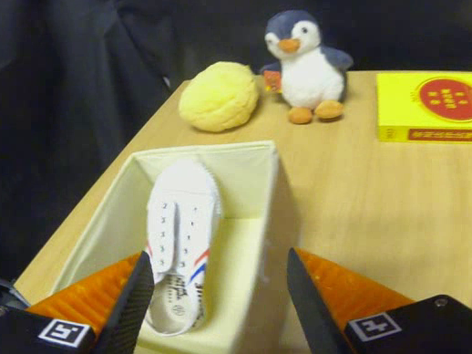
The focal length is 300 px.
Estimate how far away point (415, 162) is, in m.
0.39
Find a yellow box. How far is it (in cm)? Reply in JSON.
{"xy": [448, 109], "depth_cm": 39.2}
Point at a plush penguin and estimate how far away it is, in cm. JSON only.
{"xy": [306, 66], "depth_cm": 51.3}
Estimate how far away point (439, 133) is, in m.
0.38
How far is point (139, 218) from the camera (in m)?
0.36
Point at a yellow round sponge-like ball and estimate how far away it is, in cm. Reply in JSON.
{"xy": [219, 97], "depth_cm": 56.6}
